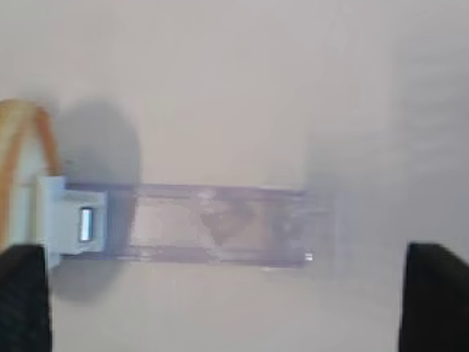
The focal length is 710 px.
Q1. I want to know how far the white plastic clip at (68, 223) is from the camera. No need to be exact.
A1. 280 mm

